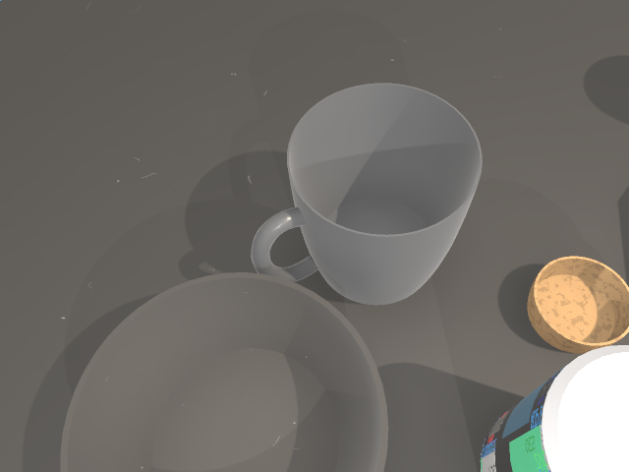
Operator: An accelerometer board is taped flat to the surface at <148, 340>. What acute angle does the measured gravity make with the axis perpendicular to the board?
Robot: 72°.
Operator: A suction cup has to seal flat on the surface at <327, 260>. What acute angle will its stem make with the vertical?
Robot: 87°.
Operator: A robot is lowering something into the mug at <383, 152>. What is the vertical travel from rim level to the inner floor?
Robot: 9.8 centimetres.
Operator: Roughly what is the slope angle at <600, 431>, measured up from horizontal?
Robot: 0°.
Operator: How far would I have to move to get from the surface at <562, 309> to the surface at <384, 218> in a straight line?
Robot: 12.3 centimetres.
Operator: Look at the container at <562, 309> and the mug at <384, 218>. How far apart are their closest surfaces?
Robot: 5.4 centimetres.
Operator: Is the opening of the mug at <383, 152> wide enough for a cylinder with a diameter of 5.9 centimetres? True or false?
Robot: True.
